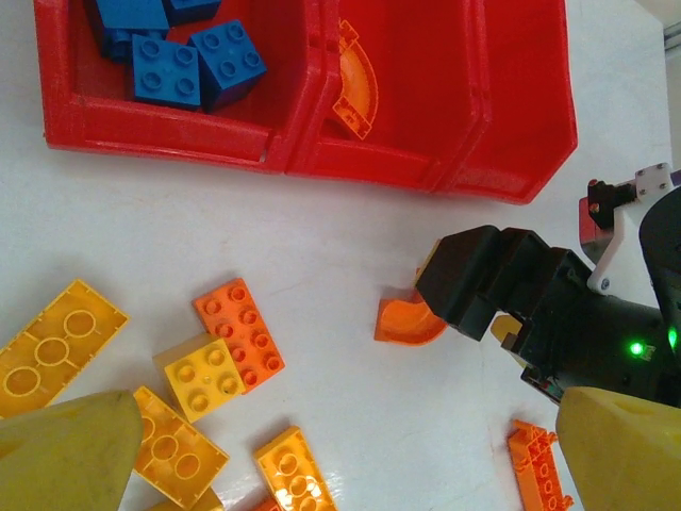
Depth-wise, of pixel <438, 160> and pixel <245, 450>, the nearer is pixel <245, 450>.
Depth-wise, of pixel <314, 428> and pixel <213, 494>, the nearer is pixel <213, 494>.
Depth-wise, of pixel <23, 118> and pixel <536, 444>, the nearer is pixel <23, 118>.
From the lens, pixel <252, 180> is about 272 mm away.
The distance separating pixel <252, 180> and pixel <245, 450> is roughly 169 mm.
Measured point to point, pixel <23, 118> and pixel <438, 160> are 246 mm apart.
